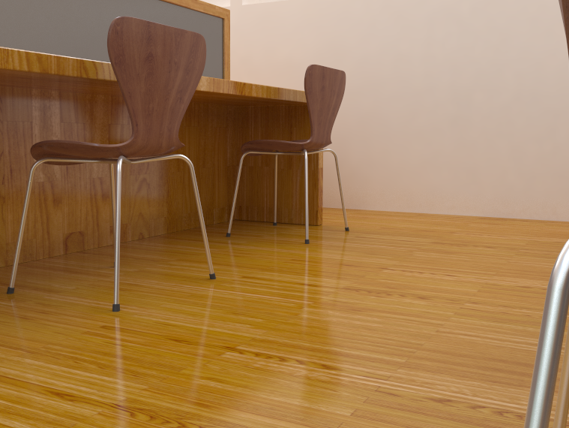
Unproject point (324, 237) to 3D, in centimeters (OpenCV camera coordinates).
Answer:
(16, 10, 272)

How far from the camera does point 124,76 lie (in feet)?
5.11

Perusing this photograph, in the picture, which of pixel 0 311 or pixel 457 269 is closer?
pixel 0 311

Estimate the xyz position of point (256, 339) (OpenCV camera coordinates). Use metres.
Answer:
(-0.06, 0.25, 1.35)

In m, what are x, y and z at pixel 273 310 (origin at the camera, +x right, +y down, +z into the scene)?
(-0.03, 0.23, 1.57)

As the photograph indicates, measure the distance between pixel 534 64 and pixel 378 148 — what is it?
0.91 meters

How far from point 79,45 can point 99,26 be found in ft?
0.43

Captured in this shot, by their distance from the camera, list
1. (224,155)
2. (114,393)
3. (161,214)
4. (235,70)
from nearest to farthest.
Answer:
(114,393), (161,214), (224,155), (235,70)

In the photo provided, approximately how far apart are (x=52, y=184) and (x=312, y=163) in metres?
1.24

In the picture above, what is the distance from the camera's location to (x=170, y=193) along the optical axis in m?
2.81

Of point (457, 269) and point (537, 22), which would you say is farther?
point (537, 22)

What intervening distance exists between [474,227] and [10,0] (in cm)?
212

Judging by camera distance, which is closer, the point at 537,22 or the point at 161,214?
the point at 161,214

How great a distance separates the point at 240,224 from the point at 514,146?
4.76ft

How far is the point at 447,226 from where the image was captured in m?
3.09

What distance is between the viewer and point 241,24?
159 inches

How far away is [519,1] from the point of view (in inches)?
130

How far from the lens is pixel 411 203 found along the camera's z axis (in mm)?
3649

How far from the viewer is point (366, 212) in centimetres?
366

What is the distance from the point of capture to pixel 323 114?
267 cm

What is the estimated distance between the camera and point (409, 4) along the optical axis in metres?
3.54

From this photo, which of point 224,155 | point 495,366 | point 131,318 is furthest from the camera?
point 224,155

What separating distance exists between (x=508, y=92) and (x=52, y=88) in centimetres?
226
